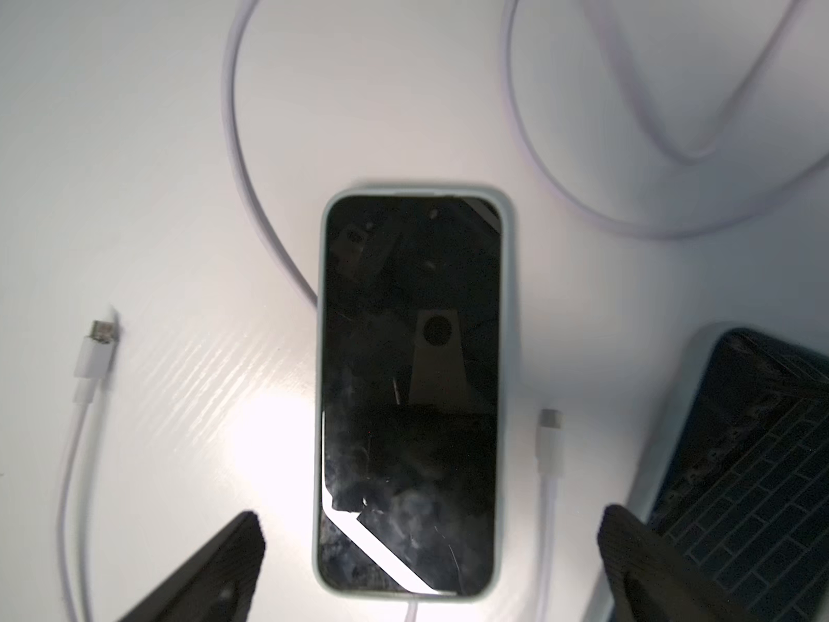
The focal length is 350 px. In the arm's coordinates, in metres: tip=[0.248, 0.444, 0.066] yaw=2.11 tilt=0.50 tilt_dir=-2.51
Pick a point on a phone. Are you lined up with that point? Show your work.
Phone: pixel (410, 393)
Where the gripper would land: (426, 456)
Gap right in the picture: about -0.007 m
Gap up in the picture: about 0.024 m
Picture right, in the arm's axes = (cos(yaw), sin(yaw)) = (cos(2.11), sin(2.11)) = (-0.513, 0.858)
Picture up, in the arm's axes = (-sin(yaw), cos(yaw)) = (-0.858, -0.513)
Move = gap right * picture right + gap up * picture up = -0.007 * (-0.513, 0.858) + 0.024 * (-0.858, -0.513) = (-0.017, -0.018) m
Target = tip + move = (0.248, 0.444) + (-0.017, -0.018) = (0.231, 0.426) m
Length of the move = sqrt((-0.017)^2 + (-0.018)^2) = 0.025 m
Lined up (within 0.02 m)? 0.025 >= 0.02, so no
